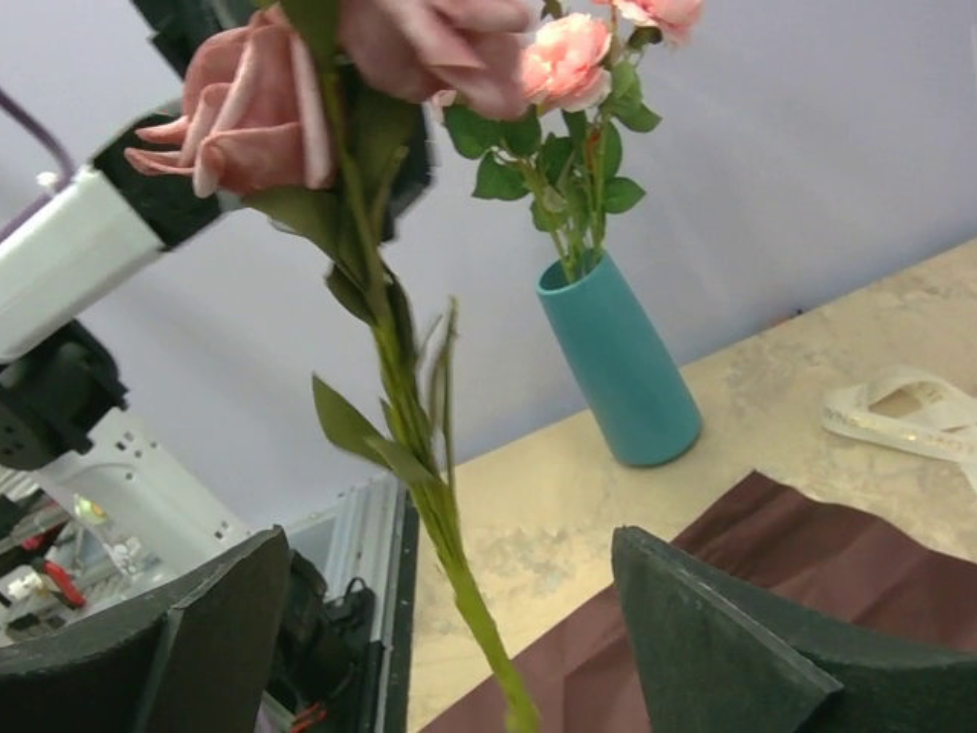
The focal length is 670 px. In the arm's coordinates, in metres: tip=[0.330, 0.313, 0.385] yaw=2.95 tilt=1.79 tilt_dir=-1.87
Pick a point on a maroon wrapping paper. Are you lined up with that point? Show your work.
Maroon wrapping paper: pixel (814, 550)
Going straight down, the gripper lands: below the picture
Gap right in the picture ≈ 0.127 m
Gap up in the picture ≈ 0.256 m
Picture right, in the arm's axes = (cos(yaw), sin(yaw)) = (cos(2.95), sin(2.95)) = (-0.982, 0.190)
Picture up, in the arm's axes = (-sin(yaw), cos(yaw)) = (-0.190, -0.982)
Move = gap right × picture right + gap up × picture up = 0.127 × (-0.982, 0.190) + 0.256 × (-0.190, -0.982) = (-0.173, -0.227) m
New position = tip + move = (0.330, 0.313) + (-0.173, -0.227) = (0.157, 0.086) m
Distance to move = √((-0.173)² + (-0.227)²) = 0.285 m
Lined up (within 0.02 m)? 0.285 ≥ 0.02, so no
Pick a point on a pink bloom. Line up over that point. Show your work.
Pink bloom: pixel (564, 75)
Going straight down, the gripper lands: below the picture
Gap right in the picture ≈ 0.100 m
Gap up in the picture ≈ 0.389 m
Picture right, in the arm's axes = (cos(yaw), sin(yaw)) = (cos(2.95), sin(2.95)) = (-0.982, 0.190)
Picture up, in the arm's axes = (-sin(yaw), cos(yaw)) = (-0.190, -0.982)
Move = gap right × picture right + gap up × picture up = 0.100 × (-0.982, 0.190) + 0.389 × (-0.190, -0.982) = (-0.172, -0.363) m
New position = tip + move = (0.330, 0.313) + (-0.172, -0.363) = (0.158, -0.050) m
Distance to move = √((-0.172)² + (-0.363)²) = 0.402 m
Lined up to begin with (within 0.02 m)? 0.402 ≥ 0.02, so no
